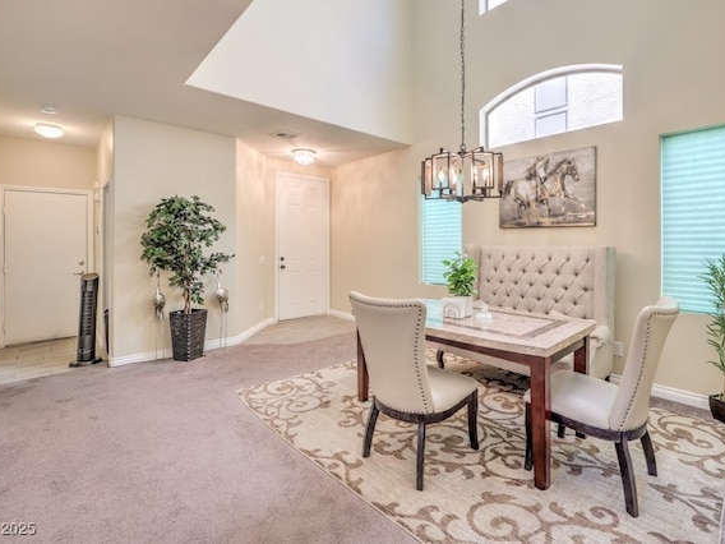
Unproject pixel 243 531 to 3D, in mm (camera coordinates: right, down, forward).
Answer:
(-521, 1137, 1711)

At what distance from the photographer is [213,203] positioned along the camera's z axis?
4.70 m

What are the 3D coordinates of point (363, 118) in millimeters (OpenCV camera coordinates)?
(11, -1902, 4798)

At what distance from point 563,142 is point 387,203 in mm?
2555

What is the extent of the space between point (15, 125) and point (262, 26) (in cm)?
307

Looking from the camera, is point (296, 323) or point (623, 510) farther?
point (296, 323)

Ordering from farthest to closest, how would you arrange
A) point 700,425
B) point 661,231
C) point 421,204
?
point 421,204 → point 661,231 → point 700,425

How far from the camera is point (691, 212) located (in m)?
3.04

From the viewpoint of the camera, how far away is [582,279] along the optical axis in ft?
11.2

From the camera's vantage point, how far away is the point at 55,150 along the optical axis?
518 centimetres

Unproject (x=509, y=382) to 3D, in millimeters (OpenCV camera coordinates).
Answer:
(1357, 1015, 3535)

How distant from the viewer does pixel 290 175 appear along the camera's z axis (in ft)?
20.8

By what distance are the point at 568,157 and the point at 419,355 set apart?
289 cm

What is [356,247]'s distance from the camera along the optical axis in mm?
6316

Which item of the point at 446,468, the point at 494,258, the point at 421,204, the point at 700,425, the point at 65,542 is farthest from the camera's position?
the point at 421,204

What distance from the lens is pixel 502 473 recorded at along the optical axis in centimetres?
210

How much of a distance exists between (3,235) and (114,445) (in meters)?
4.02

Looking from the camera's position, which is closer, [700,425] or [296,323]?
[700,425]

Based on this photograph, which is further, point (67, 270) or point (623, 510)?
point (67, 270)

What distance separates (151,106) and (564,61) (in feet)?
13.4

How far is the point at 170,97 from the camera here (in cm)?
363

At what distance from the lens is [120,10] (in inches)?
92.0

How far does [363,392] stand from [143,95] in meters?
3.29
